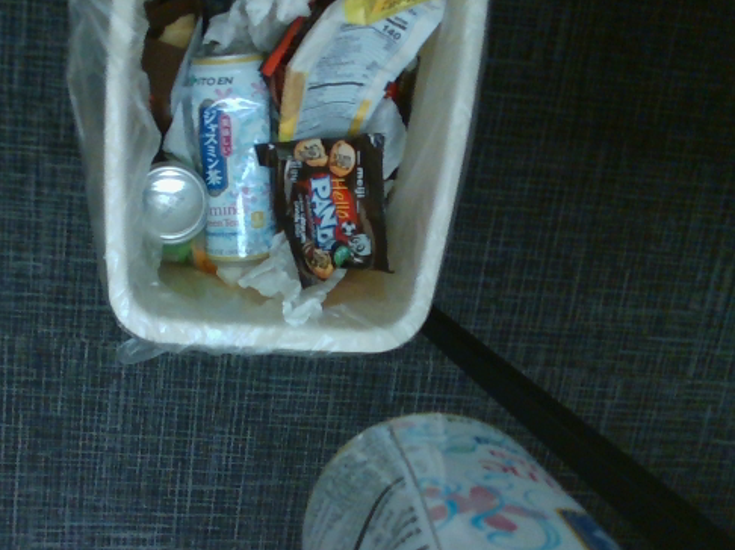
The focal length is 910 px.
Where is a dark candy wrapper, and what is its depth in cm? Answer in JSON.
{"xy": [331, 206], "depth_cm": 62.9}
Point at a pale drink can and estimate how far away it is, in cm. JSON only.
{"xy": [229, 160], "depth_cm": 61.8}
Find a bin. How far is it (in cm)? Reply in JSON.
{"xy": [431, 206], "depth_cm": 59.1}
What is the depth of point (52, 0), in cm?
86.0
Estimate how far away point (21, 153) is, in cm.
89.9
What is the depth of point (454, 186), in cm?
58.5
